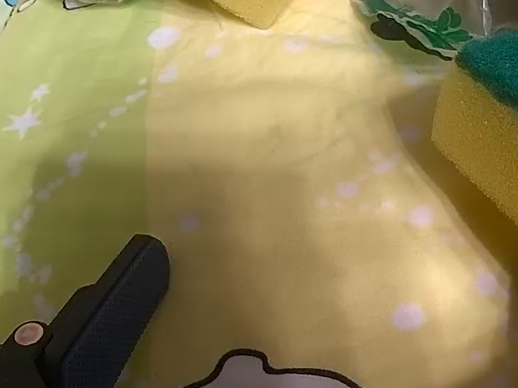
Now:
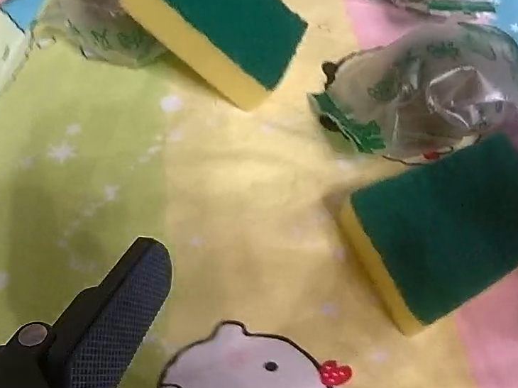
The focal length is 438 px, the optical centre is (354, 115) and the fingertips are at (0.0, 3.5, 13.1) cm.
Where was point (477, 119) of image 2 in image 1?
out of view
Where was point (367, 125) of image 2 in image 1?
[439, 17]
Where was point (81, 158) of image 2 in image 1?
[45, 125]
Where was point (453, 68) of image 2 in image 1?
out of view
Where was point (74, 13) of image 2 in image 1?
out of view
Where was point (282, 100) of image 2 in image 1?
[313, 10]
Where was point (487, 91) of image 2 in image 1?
out of view
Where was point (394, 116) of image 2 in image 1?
out of view
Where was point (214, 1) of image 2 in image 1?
out of view
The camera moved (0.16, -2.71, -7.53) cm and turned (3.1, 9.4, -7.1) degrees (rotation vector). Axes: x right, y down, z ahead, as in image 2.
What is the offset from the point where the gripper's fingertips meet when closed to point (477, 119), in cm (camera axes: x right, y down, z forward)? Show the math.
Match in image 1: out of view, so can't triangulate
Depth by eye ≈ 21.1 cm
Right of the camera ≈ 6.1 cm
Down from the camera ≈ 0.2 cm
From the fingertips = (right, down, depth) - fingertips = (6.1, 0.2, 21.1) - (0.0, 3.5, 13.1) = (6.1, -3.3, 8.0) cm
Between the fingers? no
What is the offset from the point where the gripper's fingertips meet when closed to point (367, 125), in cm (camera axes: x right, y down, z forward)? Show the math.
Match in image 1: (439, 17)
Lens distortion: small
With the camera's turn undone = (439, 17) rotated by (-3.1, -9.4, 7.1) degrees = (375, 50)
Shift in y = 50 - 125 = -75 px
Pixels from centre = 50 - 115 = -65 px
Depth = (focal length × move down - pixels from centre × move ahead) / shift = (438 × (-2.71) - (-65) × (-7.53)) / (-75) = (-1186.98 - 489.45) / (-75) = -1676.43 / (-75) = 22.4 cm
Right of the camera = (x - centre x) × depth / focal length = (367 - 354) × 22.4 / 438 = 0.7 cm
Down from the camera = (y - centre y) × depth / focal length = (125 - 115) × 22.4 / 438 = 0.5 cm
From the fingertips = (right, down, depth) - fingertips = (0.7, 0.5, 22.4) - (0.0, 3.5, 13.1) = (0.7, -3.0, 9.3) cm
Between the fingers? no
